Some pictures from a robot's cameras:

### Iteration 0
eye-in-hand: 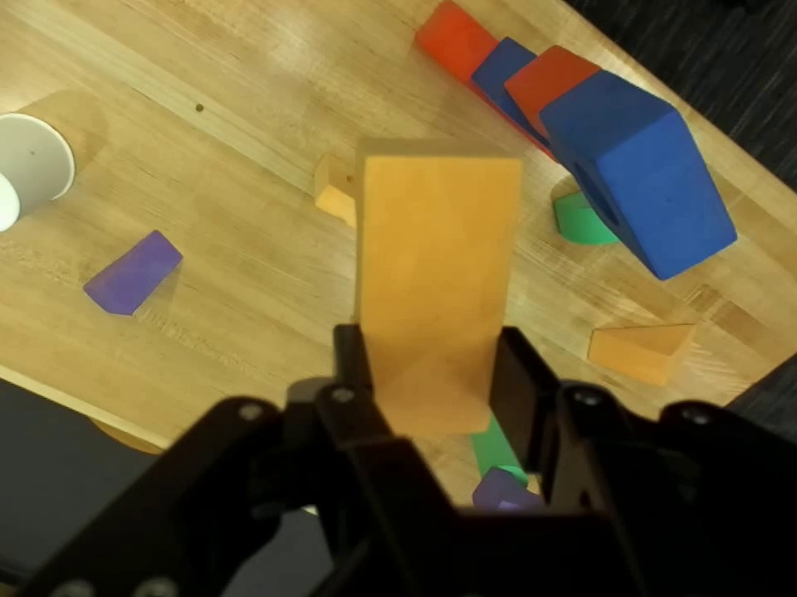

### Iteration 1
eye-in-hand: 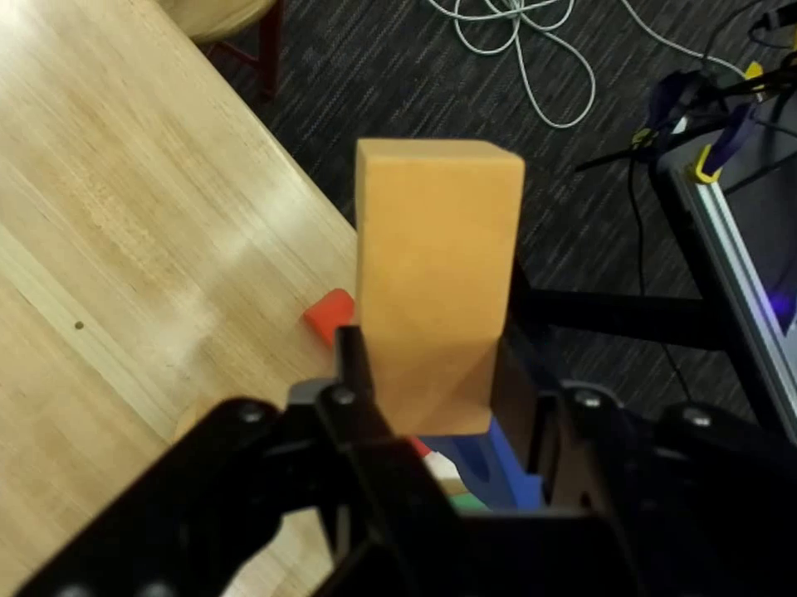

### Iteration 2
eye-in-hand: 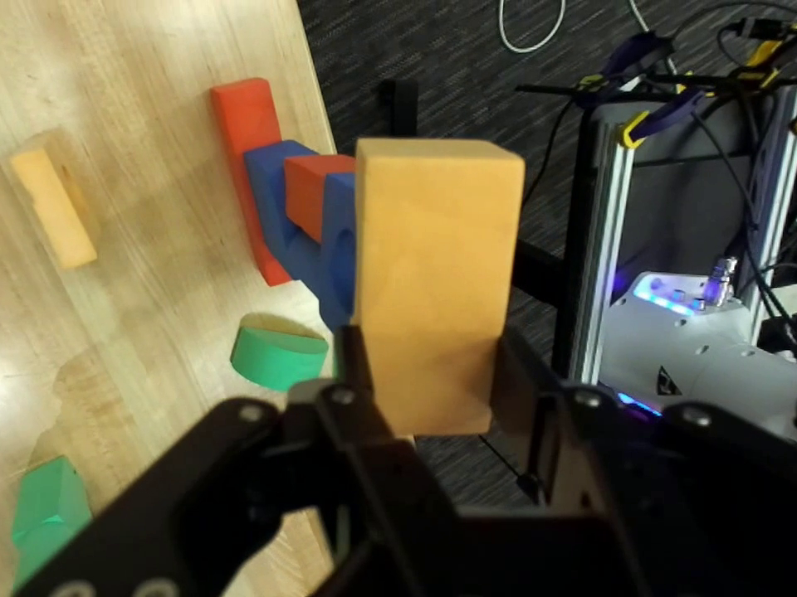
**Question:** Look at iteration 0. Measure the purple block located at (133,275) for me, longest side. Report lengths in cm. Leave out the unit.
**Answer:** 9.2

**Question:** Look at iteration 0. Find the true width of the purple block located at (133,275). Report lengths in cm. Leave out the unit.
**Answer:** 4.4

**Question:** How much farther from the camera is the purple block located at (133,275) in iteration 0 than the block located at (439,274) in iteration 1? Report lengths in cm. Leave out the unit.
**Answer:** 40.5

